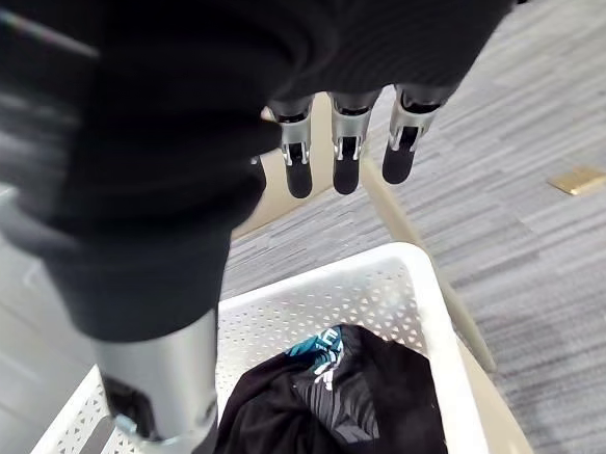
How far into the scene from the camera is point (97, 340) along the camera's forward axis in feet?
0.217

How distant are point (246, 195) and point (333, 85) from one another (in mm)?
37

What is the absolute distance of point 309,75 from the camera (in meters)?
0.072

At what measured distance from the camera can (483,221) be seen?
94.0cm

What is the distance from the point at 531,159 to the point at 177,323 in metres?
1.255

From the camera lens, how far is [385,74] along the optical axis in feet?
0.259

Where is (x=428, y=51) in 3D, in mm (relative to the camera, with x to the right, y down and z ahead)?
(27, -38, 74)

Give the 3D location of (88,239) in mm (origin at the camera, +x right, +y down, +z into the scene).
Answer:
(-36, 2, 54)

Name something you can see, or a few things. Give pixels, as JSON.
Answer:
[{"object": "dark laundry", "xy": [326, 409]}, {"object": "white laundry basket", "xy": [390, 295]}]

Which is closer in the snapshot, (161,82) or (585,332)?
(161,82)

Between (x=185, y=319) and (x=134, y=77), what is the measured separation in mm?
47

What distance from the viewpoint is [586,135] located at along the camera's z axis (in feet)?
3.381

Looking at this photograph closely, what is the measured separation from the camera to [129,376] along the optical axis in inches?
2.74

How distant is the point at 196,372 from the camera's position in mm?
78

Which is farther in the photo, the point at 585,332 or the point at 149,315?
the point at 585,332

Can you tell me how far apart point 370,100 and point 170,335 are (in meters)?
0.115

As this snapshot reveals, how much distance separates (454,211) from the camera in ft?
3.388

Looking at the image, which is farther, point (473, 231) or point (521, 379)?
point (473, 231)
